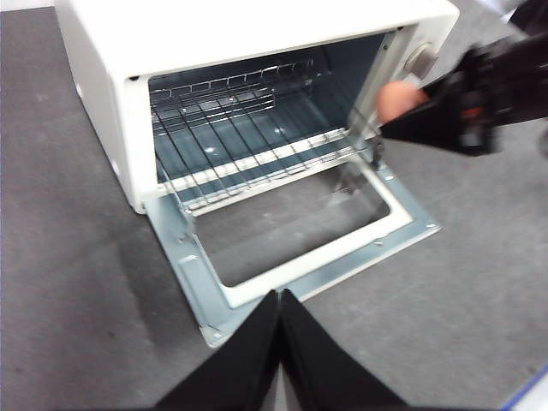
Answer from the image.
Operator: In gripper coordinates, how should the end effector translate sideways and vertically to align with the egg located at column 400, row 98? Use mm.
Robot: 113 mm right, 37 mm up
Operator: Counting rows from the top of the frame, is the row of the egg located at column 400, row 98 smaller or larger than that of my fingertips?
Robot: Smaller
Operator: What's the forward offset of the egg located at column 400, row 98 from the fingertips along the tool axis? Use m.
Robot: Approximately 0.28 m
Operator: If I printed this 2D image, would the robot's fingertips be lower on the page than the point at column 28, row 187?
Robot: Yes
